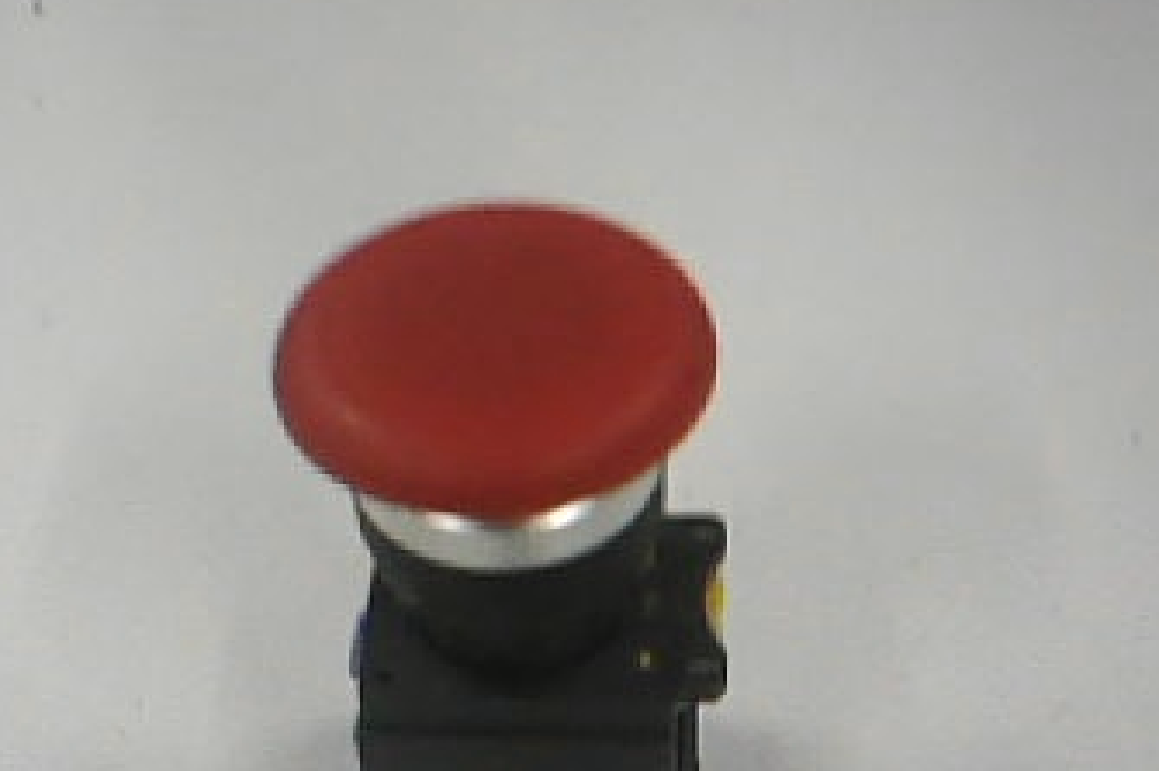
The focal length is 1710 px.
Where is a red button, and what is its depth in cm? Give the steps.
Position in the image: (493, 361)
Endpoints: (278, 361), (714, 361)
Span in pixels = 714 - 278 = 436 px
True span ~ 3.6 cm
Depth = focal length * true span / span in pixels = 1710 * 3.6 / 436 = 14.1 cm
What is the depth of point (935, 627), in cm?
21.7
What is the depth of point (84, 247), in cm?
27.1
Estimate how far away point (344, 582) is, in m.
0.224
